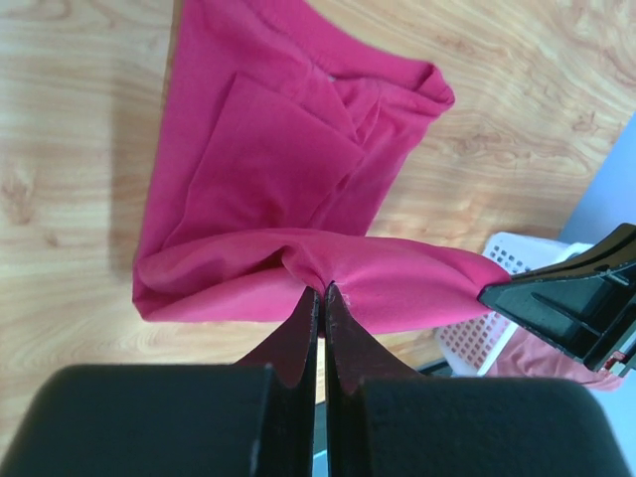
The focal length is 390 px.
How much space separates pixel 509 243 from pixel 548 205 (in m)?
0.152

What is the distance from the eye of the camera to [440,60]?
325 mm

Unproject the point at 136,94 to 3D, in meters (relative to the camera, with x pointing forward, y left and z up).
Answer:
(0.212, 0.104, 0.081)

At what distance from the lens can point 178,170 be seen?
241 mm

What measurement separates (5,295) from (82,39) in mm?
154

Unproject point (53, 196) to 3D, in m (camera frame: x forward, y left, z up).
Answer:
(0.214, 0.152, 0.025)

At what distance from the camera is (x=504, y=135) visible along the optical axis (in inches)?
17.26

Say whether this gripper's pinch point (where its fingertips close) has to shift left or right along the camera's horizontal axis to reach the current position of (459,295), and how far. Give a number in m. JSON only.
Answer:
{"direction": "right", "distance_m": 0.095}

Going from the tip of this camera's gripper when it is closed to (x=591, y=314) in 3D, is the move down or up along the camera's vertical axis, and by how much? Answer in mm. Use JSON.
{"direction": "down", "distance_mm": 30}

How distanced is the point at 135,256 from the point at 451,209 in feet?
1.120

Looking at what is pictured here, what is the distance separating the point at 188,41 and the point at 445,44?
0.214 meters

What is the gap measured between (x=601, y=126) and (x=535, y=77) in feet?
0.807

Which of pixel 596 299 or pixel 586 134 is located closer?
pixel 596 299

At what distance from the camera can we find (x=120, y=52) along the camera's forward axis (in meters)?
0.198

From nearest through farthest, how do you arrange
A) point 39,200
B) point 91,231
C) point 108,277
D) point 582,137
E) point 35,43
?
point 35,43, point 39,200, point 91,231, point 108,277, point 582,137

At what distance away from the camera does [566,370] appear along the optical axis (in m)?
0.615

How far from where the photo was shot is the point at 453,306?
0.263m

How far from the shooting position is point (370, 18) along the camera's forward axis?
269mm

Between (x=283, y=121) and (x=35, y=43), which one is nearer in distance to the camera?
(x=35, y=43)

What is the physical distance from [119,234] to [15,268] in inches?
2.28

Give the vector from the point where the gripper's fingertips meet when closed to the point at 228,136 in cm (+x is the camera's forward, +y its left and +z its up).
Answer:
(9.8, 6.1, 8.7)

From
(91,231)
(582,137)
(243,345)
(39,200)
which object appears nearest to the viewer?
(39,200)

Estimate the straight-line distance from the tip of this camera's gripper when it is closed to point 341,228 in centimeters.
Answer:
20.1

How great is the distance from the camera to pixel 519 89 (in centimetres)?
40.9

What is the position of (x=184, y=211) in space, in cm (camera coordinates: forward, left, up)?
(25.7, 9.3, 2.0)

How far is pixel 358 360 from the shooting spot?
0.079 m

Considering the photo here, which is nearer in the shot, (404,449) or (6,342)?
(404,449)
